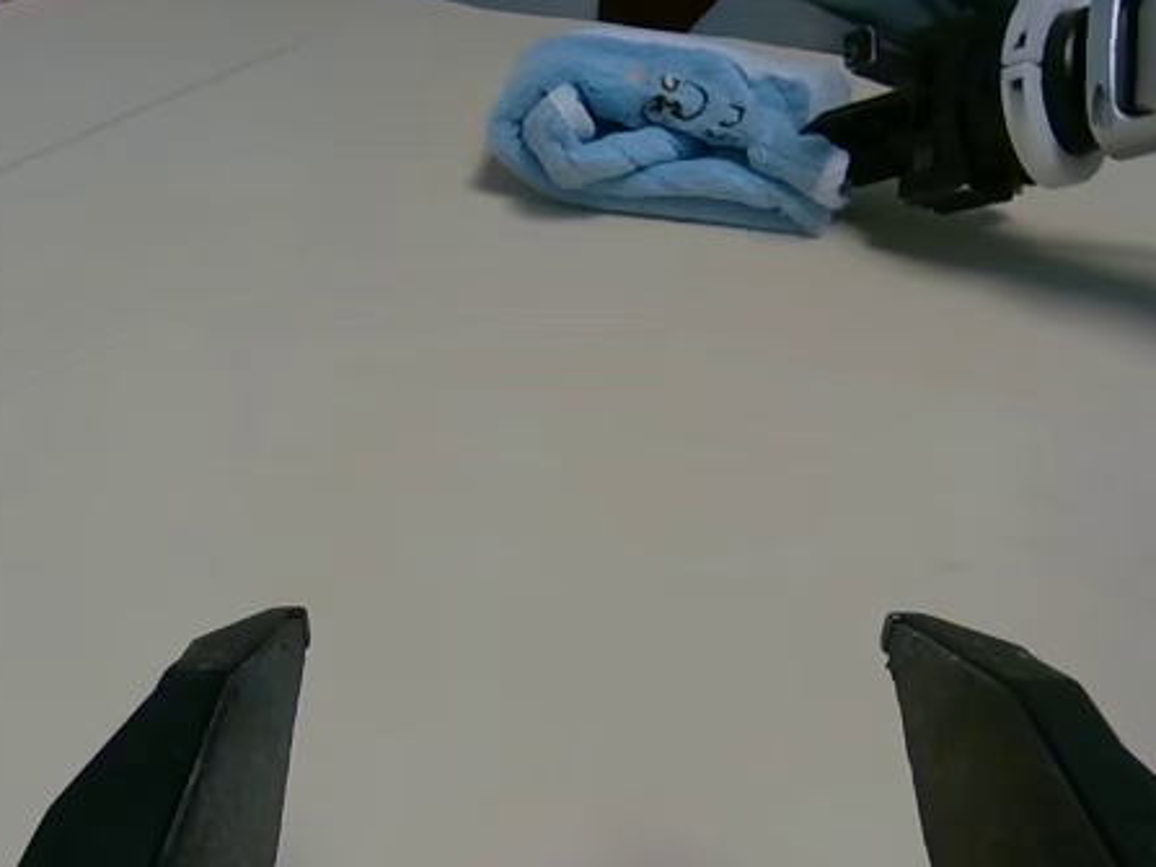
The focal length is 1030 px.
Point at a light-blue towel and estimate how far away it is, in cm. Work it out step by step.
Location: (645, 122)
Edges: (497, 104), (833, 146)
Size in pixels = sqrt((833 - 497)^2 + (146 - 104)^2) = 339 px
True size: about 14.1 cm
Depth = focal length * true size / size in pixels = 1030 * 14.1 / 339 = 42.8 cm
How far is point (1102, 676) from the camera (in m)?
0.248
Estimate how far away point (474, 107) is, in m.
0.564
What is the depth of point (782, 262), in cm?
42.0
